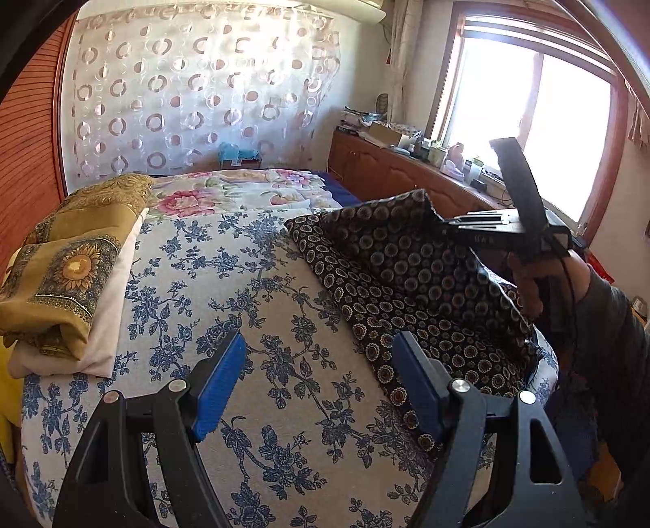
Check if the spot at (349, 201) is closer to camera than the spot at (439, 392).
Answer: no
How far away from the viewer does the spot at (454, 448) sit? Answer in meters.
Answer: About 0.046 m.
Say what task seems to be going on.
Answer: Folding cloth on a bed
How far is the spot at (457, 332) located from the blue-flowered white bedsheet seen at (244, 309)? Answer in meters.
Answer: About 0.229 m apart.
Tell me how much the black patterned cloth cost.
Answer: Can't tell from the photo
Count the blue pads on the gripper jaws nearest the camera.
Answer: Two
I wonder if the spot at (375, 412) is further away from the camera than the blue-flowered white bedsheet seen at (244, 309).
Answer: no
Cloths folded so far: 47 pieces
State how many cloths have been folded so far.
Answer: 47 pieces
